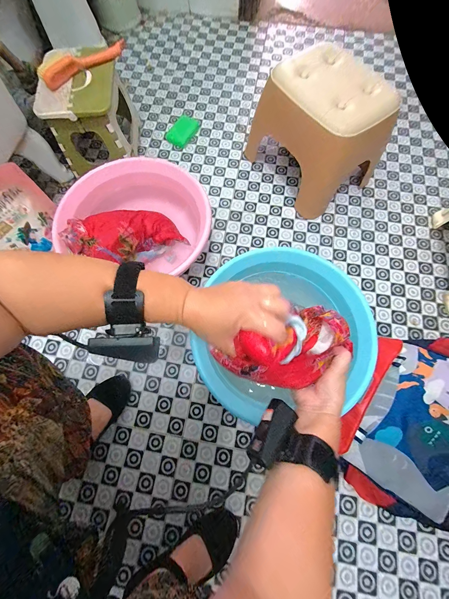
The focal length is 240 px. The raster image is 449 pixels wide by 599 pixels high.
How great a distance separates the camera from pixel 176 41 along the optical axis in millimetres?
958

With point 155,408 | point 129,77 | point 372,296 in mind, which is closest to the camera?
point 155,408

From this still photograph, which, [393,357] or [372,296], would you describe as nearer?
[393,357]

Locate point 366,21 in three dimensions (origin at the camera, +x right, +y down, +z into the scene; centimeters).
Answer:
(59.7, -117.1, 101.0)

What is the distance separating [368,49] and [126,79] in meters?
0.936

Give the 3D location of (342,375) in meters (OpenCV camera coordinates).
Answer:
(0.157, 0.101, 0.320)

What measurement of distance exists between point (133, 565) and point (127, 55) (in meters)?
1.538

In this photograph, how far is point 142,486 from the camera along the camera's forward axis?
0.497m

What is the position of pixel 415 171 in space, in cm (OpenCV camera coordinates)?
(59.5, -39.9, 74.6)

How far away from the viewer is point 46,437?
279mm

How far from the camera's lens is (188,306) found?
25.4cm

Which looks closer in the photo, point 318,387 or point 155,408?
point 318,387

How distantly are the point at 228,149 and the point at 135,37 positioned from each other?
0.713 meters

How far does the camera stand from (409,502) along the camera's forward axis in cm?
43.2

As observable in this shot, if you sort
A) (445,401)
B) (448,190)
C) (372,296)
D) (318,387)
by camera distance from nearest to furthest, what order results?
(318,387) < (445,401) < (372,296) < (448,190)

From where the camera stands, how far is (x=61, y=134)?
0.608 meters

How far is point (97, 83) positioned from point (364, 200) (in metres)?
0.775

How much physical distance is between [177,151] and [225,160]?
0.527ft

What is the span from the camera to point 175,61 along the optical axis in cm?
91.5

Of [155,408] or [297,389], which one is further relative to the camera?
[155,408]

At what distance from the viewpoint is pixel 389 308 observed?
607 millimetres

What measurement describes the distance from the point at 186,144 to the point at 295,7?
0.943 meters

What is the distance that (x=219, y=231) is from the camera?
67.8 centimetres
